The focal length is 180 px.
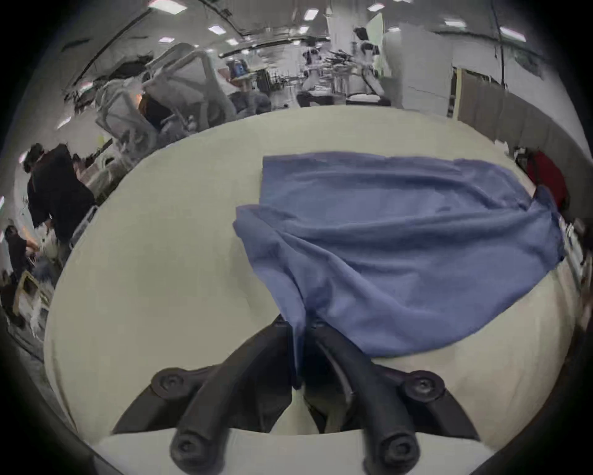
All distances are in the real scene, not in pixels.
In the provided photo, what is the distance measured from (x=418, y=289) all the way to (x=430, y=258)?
3.6 centimetres

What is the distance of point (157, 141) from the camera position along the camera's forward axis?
0.90 meters

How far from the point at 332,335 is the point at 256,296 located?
3.16 inches

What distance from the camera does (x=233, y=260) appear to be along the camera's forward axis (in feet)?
0.55

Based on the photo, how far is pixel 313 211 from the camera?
18.6cm

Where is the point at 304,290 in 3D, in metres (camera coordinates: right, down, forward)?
(0.006, 0.039, 0.127)

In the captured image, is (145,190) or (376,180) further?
(145,190)

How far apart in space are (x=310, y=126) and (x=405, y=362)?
20.49 inches

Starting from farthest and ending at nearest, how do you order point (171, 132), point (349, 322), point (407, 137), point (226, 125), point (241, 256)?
point (171, 132)
point (226, 125)
point (407, 137)
point (241, 256)
point (349, 322)

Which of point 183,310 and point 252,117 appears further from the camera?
point 252,117

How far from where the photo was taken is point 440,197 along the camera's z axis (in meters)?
0.18

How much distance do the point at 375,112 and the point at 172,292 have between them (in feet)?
2.64

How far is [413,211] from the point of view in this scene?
0.549 feet

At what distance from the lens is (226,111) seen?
0.85 meters

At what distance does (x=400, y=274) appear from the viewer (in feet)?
0.44

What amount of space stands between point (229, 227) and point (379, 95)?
10.223ft

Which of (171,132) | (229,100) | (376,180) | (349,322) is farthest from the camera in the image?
(171,132)

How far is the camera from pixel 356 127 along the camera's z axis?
0.39 meters

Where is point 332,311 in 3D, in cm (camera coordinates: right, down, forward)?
(2.6, 5.4, 12.0)

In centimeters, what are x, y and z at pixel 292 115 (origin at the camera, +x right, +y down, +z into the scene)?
(-1.7, -46.7, 56.4)

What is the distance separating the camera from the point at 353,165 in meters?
0.23

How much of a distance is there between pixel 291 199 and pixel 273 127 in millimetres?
394

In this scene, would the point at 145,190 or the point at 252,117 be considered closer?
the point at 145,190
